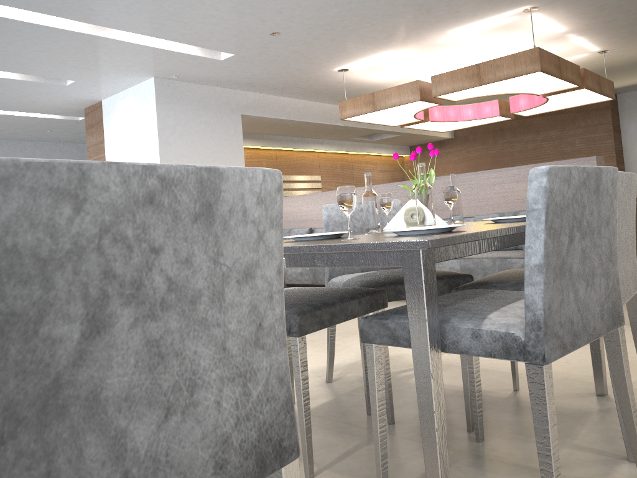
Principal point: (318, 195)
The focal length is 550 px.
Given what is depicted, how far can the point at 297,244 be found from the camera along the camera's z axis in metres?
1.37

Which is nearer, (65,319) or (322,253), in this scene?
(65,319)

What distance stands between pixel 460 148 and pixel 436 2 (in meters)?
6.82

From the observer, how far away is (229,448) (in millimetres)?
627

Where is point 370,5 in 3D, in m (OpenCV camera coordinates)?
(0.45, -1.63, 4.72)

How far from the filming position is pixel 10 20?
14.5ft

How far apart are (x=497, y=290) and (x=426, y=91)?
4768 millimetres

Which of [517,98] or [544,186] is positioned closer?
[544,186]

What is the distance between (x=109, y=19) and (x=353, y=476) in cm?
422

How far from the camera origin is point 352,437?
5.70 ft

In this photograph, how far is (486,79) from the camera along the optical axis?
212 inches

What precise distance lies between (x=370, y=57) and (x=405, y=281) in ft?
17.8

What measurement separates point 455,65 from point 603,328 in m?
6.10

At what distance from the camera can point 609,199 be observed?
4.14ft

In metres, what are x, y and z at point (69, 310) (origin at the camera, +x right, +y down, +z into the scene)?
(-0.22, 0.10, 0.48)

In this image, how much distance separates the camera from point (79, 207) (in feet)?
1.60

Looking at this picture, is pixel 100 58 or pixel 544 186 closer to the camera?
pixel 544 186

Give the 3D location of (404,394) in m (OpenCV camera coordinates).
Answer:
(0.33, 0.76, 2.11)

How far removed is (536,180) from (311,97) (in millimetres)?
7108

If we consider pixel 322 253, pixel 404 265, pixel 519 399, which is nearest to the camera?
pixel 404 265

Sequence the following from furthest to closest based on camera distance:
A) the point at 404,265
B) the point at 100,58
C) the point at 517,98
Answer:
the point at 517,98 → the point at 100,58 → the point at 404,265

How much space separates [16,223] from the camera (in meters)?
0.45

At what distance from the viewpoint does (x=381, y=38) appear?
564 cm
